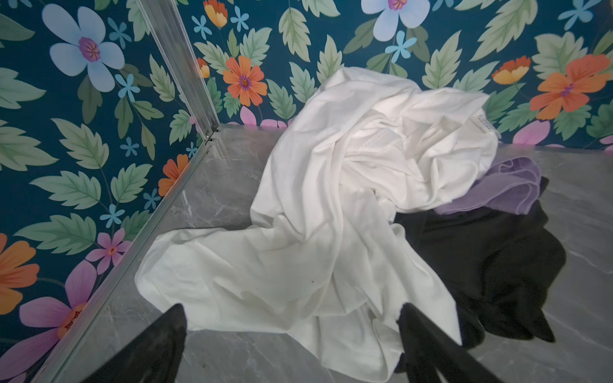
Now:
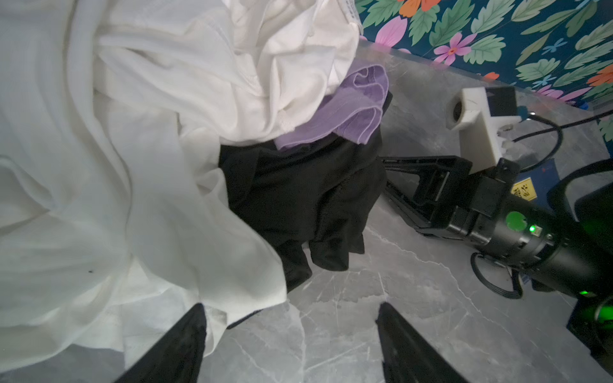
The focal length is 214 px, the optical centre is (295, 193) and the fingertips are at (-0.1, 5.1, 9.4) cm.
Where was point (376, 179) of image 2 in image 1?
[549, 247]
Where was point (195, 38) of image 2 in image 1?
[386, 153]
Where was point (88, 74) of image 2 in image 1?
[339, 173]
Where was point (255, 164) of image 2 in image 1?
[423, 223]
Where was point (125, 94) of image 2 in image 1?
[349, 182]
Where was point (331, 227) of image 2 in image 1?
[500, 291]
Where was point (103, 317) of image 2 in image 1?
[306, 323]
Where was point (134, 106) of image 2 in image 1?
[352, 187]
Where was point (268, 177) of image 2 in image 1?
[433, 234]
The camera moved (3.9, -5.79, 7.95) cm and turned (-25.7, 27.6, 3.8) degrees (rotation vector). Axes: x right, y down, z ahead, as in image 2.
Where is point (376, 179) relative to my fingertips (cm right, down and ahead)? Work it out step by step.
Match in image 1: (549, 247)
Lens distortion: small, but non-square pixels can throw off triangulation
Depth by eye ≈ 18.1 cm
Right of the camera = (x − centre x) × depth / focal length = (376 − 295) × 18.1 / 214 = 6.9 cm
Down from the camera = (y − centre y) × depth / focal length = (179 − 193) × 18.1 / 214 = -1.2 cm
Offset = (right, down, depth) − fingertips = (6.9, -1.2, 18.1) − (-0.1, 5.1, 9.4) = (7.0, -6.3, 8.7) cm
Between the fingers? no
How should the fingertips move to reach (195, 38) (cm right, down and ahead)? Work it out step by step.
Match in image 1: (386, 153)
Lens distortion: small
Without the rotation = (386, 153) rotated by (25.7, -27.6, -3.8) degrees = (277, 40)
Parallax in x = 277 − 195 = 82 px
Pixels from centre = 277 − 295 = -18 px
Depth = (focal length × move right − pixels from centre × move ahead) / parallax = (214 × 3.9 − (-18) × 7.95) / 82 = (834.6 − (-143.1)) / 82 = 977.7 / 82 = 11.9 cm
Right of the camera ≈ -5.5 cm
Down from the camera ≈ -8.1 cm
Offset = (right, down, depth) − fingertips = (-5.5, -8.1, 11.9) − (-0.1, 5.1, 9.4) = (-5.4, -13.2, 2.5) cm
Between the fingers? no
